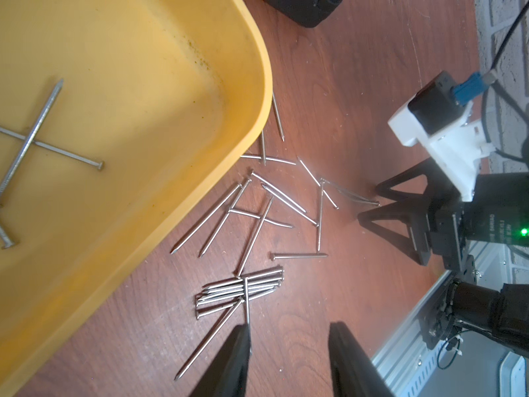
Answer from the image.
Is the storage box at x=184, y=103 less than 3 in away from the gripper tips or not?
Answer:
No.
